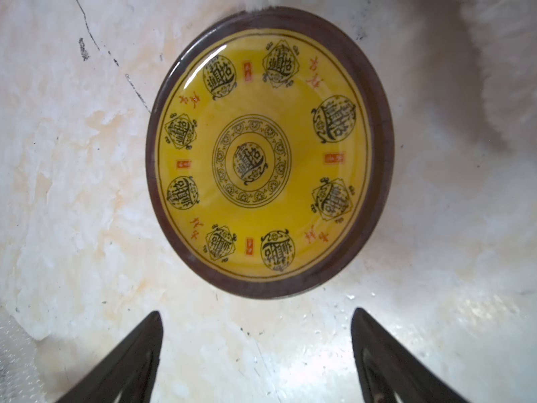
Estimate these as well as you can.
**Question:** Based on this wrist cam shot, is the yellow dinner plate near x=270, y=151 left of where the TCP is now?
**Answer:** no

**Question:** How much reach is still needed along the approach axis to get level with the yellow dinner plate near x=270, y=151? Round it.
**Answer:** roughly 7 centimetres

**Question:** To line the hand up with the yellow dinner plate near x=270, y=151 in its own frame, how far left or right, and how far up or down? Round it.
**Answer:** 1 centimetre to the right; 5 centimetres up

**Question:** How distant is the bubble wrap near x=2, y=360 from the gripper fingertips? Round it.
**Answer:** roughly 41 centimetres

